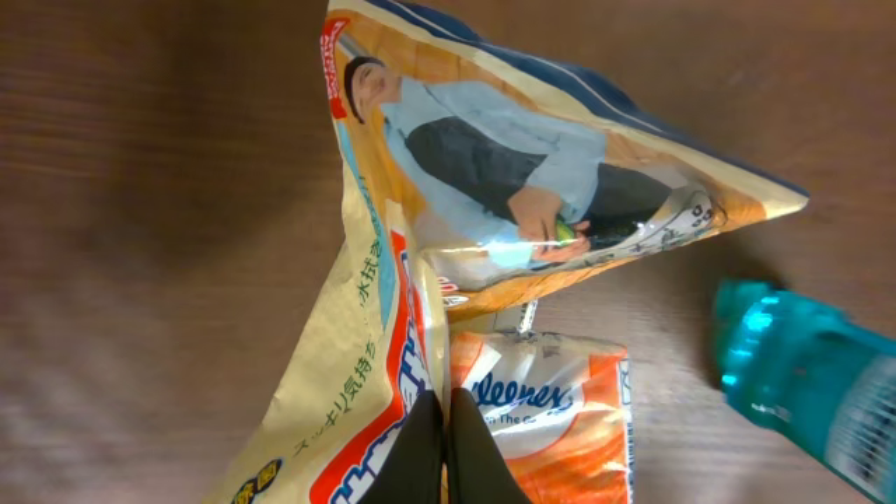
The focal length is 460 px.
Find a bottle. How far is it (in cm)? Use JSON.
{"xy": [807, 366], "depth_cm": 22.4}
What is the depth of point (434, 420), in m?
0.078
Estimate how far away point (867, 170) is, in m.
0.261
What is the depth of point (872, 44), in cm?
24.5
